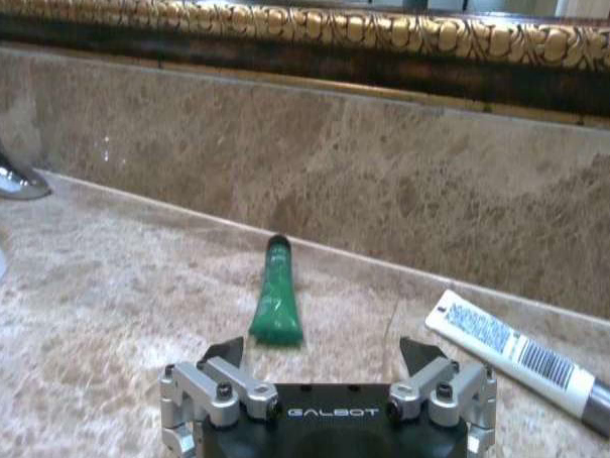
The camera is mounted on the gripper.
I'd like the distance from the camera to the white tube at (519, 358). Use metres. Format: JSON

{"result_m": 0.212}

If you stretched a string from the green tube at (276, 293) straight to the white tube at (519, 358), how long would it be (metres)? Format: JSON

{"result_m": 0.168}

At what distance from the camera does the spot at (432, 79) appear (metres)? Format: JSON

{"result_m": 0.293}

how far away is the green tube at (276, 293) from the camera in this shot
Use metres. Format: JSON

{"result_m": 0.247}

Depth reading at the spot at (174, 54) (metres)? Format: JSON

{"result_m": 0.370}

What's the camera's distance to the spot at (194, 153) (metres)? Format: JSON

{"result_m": 0.388}

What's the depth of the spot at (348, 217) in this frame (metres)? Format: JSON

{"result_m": 0.344}

